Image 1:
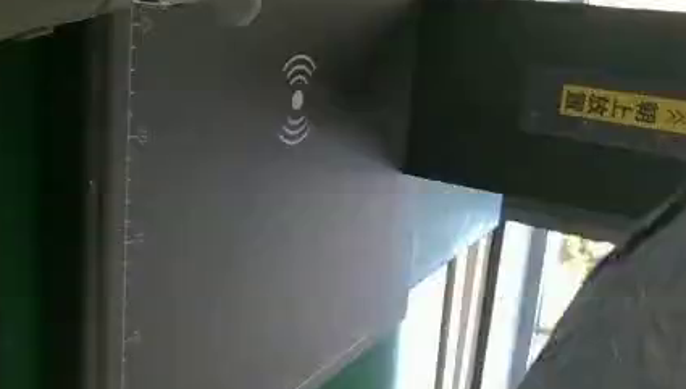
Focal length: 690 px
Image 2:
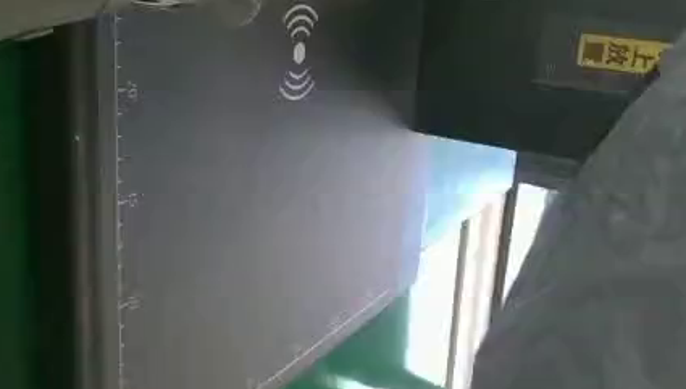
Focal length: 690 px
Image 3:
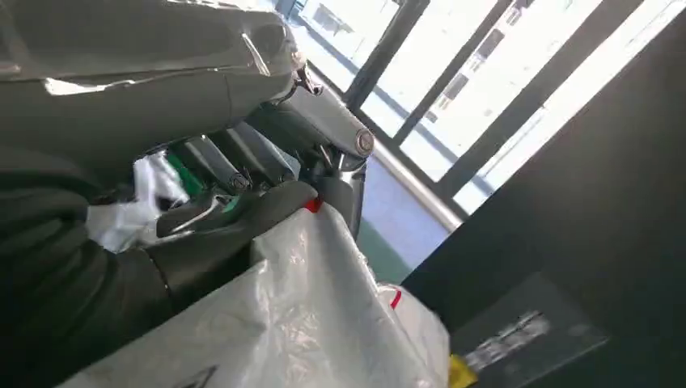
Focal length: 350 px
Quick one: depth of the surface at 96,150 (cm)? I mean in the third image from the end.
Roughly 29.5 cm from the viewpoint.
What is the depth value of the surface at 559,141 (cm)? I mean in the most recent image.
18.7 cm from the camera.
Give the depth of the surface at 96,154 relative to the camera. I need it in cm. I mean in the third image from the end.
Around 29.5 cm.
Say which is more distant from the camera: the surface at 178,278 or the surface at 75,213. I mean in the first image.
The farther one is the surface at 178,278.
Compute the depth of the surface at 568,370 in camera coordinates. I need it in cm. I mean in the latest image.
Looks like 19.5 cm.
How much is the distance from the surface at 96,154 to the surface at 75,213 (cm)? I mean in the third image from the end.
roughly 2.9 cm
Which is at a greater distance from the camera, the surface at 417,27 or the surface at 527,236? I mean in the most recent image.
The surface at 417,27, by depth.
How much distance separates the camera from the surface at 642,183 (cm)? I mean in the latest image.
It's roughly 16.9 cm from the lens.
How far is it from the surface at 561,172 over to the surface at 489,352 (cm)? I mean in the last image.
It comes to 11.8 cm.
